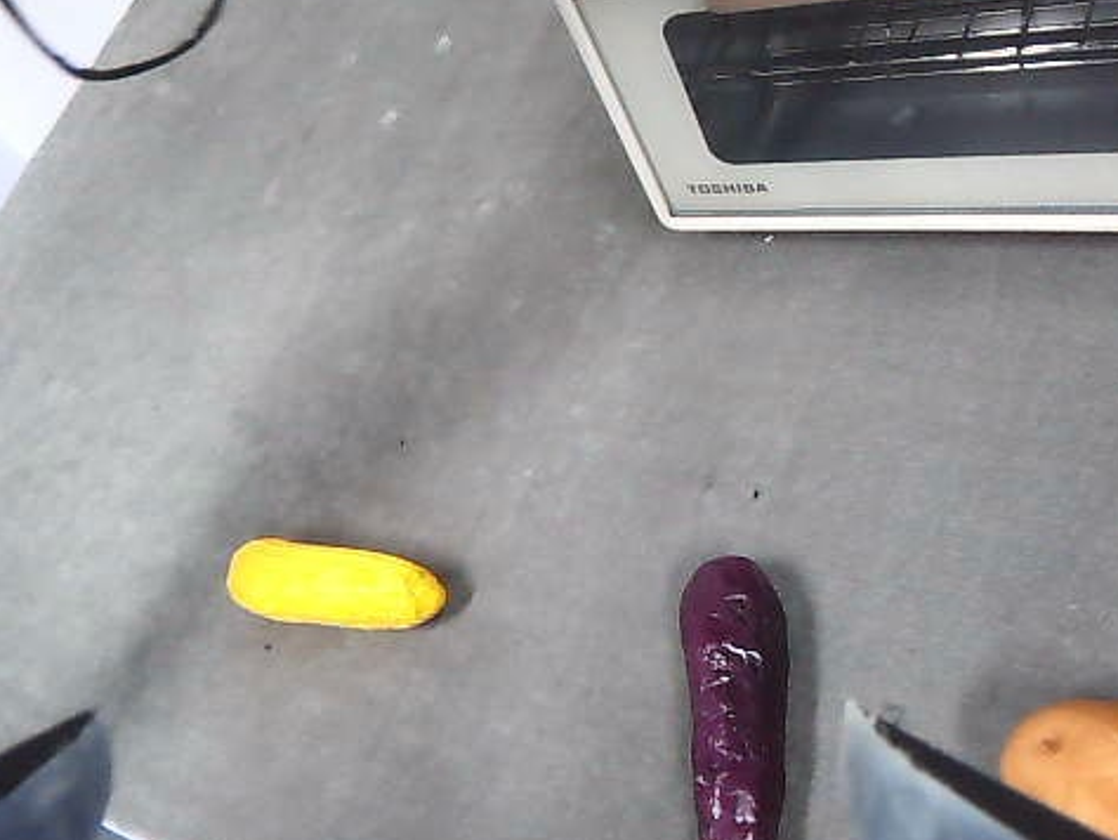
Query: In the OpenGL convention, where the camera looks down the negative z axis, which object has the more negative z value, the brownish-orange potato or the yellow corn cob?
Options: the brownish-orange potato | the yellow corn cob
Result: the yellow corn cob
Query: In a top-to-bottom list of what's in the photo, would the yellow corn cob be placed after the brownish-orange potato?
Options: no | yes
Result: no
Query: Would a coin placed midway between the eggplant and the brownish-orange potato be on the right of the brownish-orange potato in the photo?
Options: yes | no
Result: no
Query: Is the brownish-orange potato's pixel x-coordinate less than half the image width?
Options: no | yes
Result: no
Query: A person facing toward the camera: which side of the yellow corn cob is the eggplant on for them, left or right?
Options: left | right
Result: left
Query: Would the yellow corn cob survive a crop that discards the right half of the image?
Options: yes | no
Result: yes
